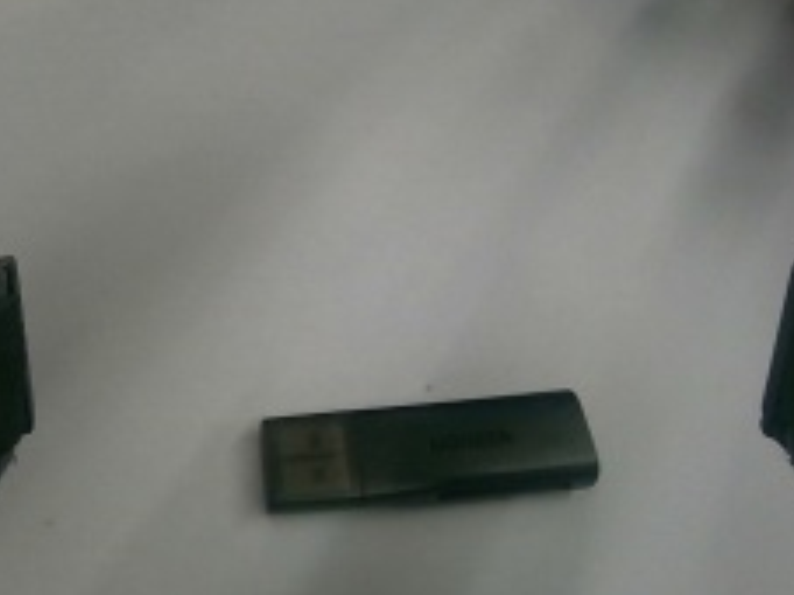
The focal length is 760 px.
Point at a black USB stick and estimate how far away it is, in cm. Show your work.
Position in the image: (431, 449)
Endpoints: (265, 469), (588, 437)
Size in pixels = sqrt((588 - 265)^2 + (469 - 437)^2) = 325 px
Real size ≈ 6.1 cm
Distance from the camera = focal length * real size / size in pixels = 760 * 6.1 / 325 = 14.3 cm
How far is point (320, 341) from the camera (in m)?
0.158
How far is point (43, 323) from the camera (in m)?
0.148
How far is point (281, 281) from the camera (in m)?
0.164
